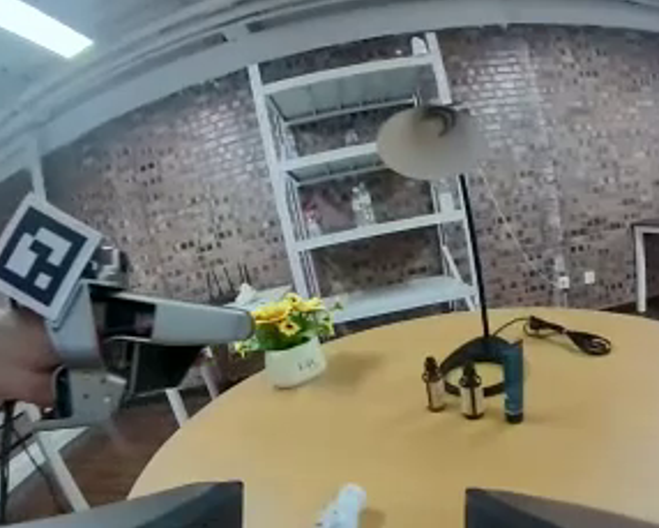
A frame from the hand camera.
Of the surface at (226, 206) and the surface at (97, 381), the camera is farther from the surface at (226, 206).
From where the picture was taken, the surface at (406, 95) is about 2.32 metres away.
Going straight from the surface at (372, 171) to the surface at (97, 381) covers 2.39 metres.
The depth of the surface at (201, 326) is 0.24 metres.
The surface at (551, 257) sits 2.33 metres from the camera.
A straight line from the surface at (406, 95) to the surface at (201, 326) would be 2.49 metres long.
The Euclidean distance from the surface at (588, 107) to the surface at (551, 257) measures 1.24 metres.
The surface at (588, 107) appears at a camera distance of 2.21 metres.
